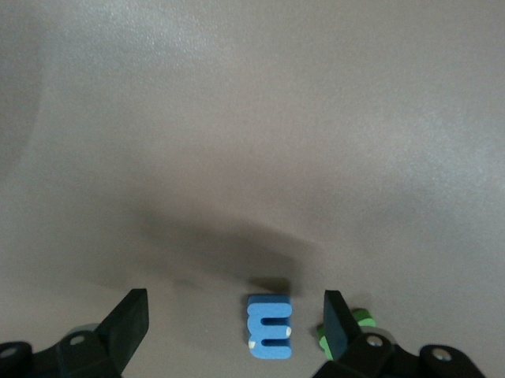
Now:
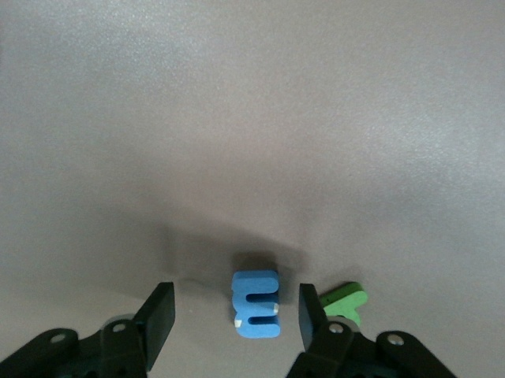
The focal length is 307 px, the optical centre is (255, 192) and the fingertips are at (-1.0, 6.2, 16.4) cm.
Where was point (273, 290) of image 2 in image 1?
[286, 314]
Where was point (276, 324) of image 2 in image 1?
[288, 346]
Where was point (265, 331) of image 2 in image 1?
[277, 353]
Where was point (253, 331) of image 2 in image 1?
[266, 352]
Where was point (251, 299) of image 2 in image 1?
[265, 322]
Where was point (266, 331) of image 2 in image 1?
[278, 353]
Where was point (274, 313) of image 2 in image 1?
[287, 336]
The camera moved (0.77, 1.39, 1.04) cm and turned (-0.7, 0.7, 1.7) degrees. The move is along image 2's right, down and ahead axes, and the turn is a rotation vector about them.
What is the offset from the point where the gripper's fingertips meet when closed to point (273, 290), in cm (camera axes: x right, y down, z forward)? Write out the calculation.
Same point in image 1: (286, 314)
Lens distortion: small
Corrected for the turn = (286, 314) rotated by (0.7, -0.7, -1.7) degrees = (286, 309)
Shift in y = 309 - 290 = 19 px
Pixels from centre = 309 - 192 = 117 px
Depth = (focal length * move down - pixels from centre * move ahead) / shift = (307 * 1.39 - 117 * 1.04) / 19 = (426.73 - 121.68) / 19 = 305.05 / 19 = 16.1 cm
Right of the camera = (x - centre x) * depth / focal length = (273 - 255) * 16.1 / 307 = 0.9 cm
Down from the camera = (y - centre y) * depth / focal length = (290 - 192) * 16.1 / 307 = 5.1 cm
Offset = (right, down, depth) - fingertips = (0.9, 5.1, 16.1) - (-1.0, 6.2, 16.4) = (1.9, -1.1, -0.3) cm
Between the fingers? maybe
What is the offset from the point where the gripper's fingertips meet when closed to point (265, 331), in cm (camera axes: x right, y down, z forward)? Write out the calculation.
Same point in image 1: (277, 353)
Lens distortion: small
Corrected for the turn = (277, 353) rotated by (0.7, -0.7, -1.7) degrees = (278, 347)
Shift in y = 347 - 331 = 16 px
Pixels from centre = 347 - 192 = 155 px
Depth = (focal length * move down - pixels from centre * move ahead) / shift = (307 * 1.39 - 155 * 1.04) / 16 = (426.73 - 161.2) / 16 = 265.53 / 16 = 16.6 cm
Right of the camera = (x - centre x) * depth / focal length = (265 - 255) * 16.6 / 307 = 0.5 cm
Down from the camera = (y - centre y) * depth / focal length = (331 - 192) * 16.6 / 307 = 7.5 cm
Offset = (right, down, depth) - fingertips = (0.5, 7.5, 16.6) - (-1.0, 6.2, 16.4) = (1.5, 1.3, 0.2) cm
Between the fingers? maybe
